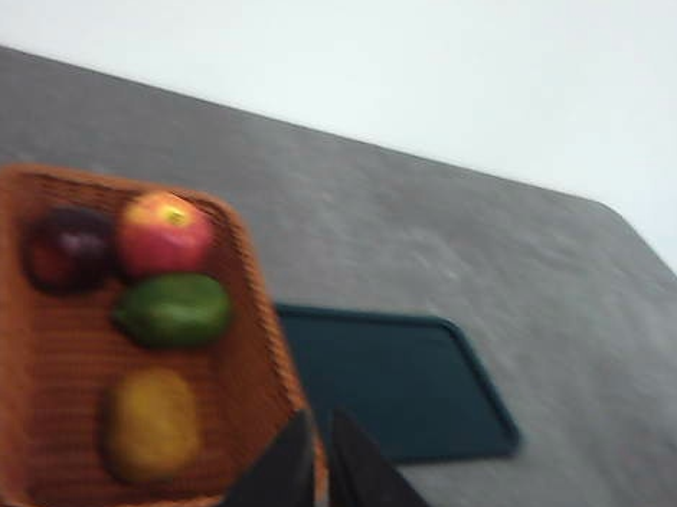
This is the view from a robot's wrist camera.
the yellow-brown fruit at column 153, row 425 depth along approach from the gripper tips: 22.3 centimetres
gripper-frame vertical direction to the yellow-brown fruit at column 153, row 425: down
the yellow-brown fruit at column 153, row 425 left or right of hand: left
